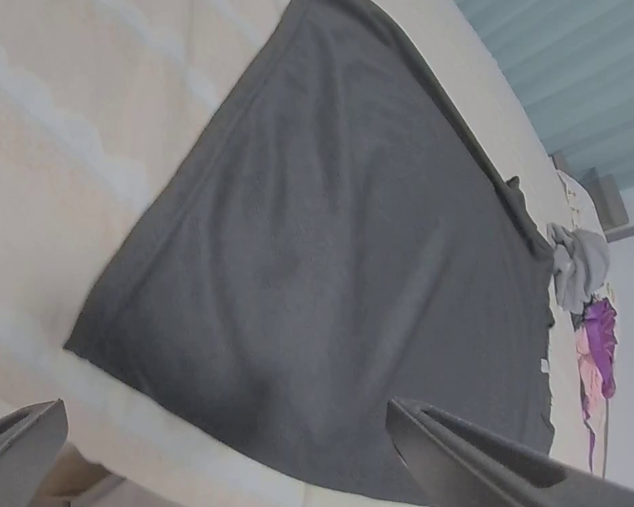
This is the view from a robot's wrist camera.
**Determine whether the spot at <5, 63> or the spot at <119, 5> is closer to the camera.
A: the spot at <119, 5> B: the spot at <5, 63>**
B

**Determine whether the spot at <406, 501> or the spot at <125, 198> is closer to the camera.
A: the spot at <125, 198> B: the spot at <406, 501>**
A

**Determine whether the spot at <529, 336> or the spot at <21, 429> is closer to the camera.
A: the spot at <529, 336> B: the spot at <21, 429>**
B

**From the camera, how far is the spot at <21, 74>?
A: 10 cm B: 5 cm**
A

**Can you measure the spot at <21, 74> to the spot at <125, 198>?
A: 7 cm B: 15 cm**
A

